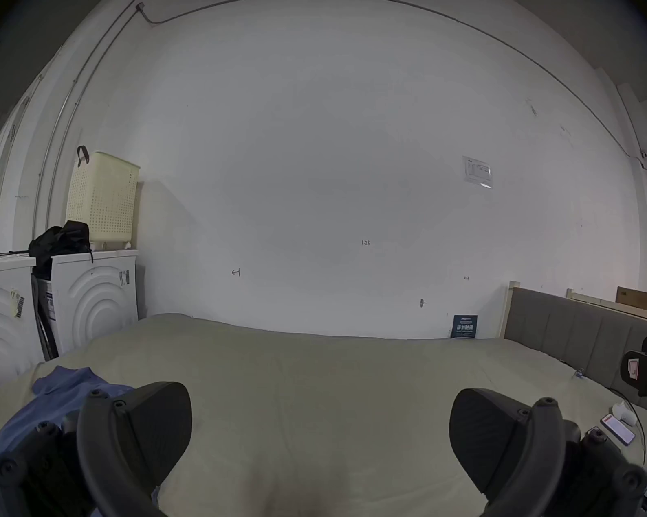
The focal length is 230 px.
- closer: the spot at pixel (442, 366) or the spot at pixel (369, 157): the spot at pixel (442, 366)
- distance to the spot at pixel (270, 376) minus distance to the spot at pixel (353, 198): -49 centimetres
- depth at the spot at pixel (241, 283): 112 centimetres
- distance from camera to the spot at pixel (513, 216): 113 centimetres
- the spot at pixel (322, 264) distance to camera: 112 centimetres
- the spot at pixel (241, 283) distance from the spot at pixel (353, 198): 70 centimetres
